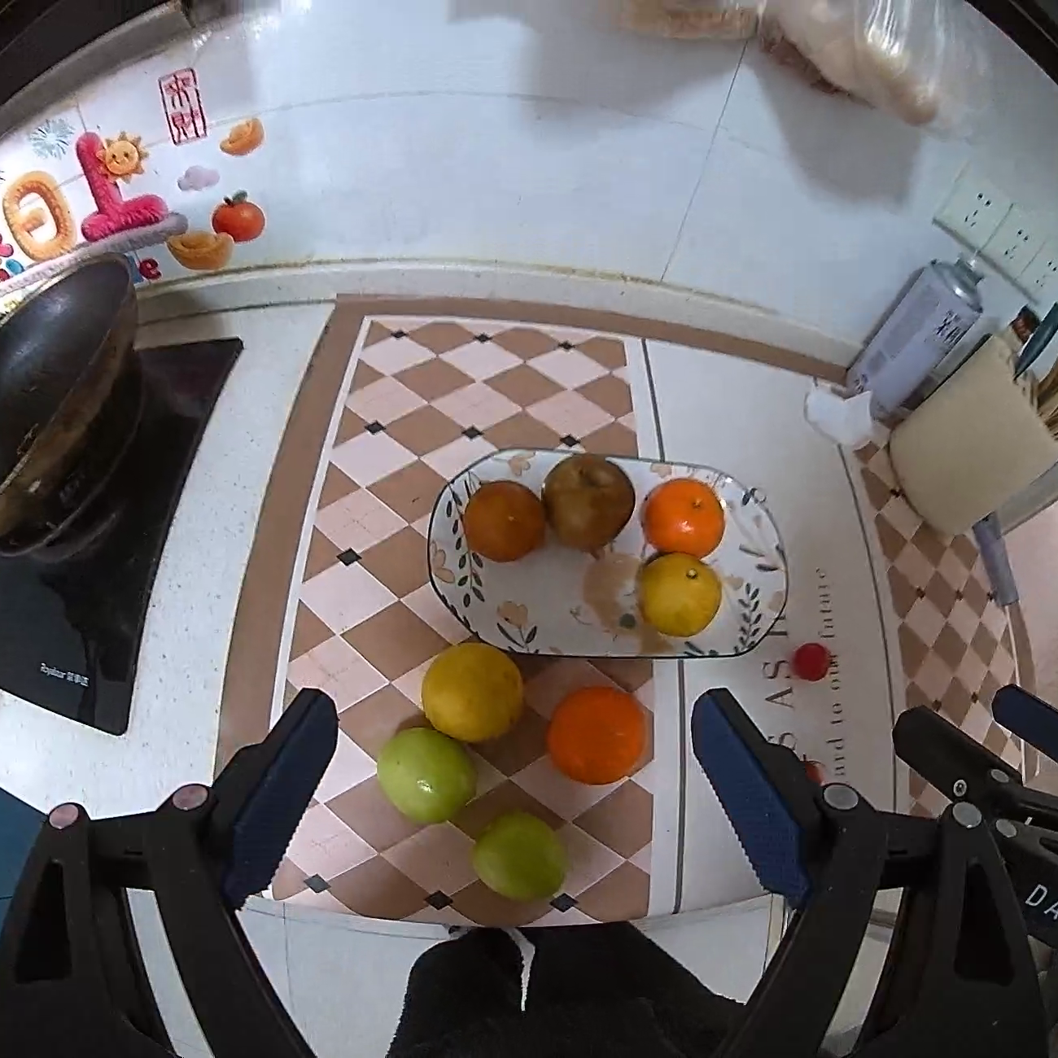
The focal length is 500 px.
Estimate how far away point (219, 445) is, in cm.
39.1
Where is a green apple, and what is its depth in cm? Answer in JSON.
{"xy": [423, 769], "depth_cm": 26.3}
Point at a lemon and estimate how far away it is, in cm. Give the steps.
Location: (473, 692)
Opposite edges: (421, 692), (522, 692)
Span in the image = 522 - 421 = 101 px
Actual span ≈ 6.0 cm
Distance = focal length · actual span / span in the image = 500 · 6.0 / 101 = 29.7 cm
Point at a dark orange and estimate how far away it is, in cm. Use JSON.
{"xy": [599, 725], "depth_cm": 28.2}
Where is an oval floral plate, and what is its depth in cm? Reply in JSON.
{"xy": [563, 601], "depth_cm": 35.5}
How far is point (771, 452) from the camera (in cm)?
44.1
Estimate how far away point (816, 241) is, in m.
0.368
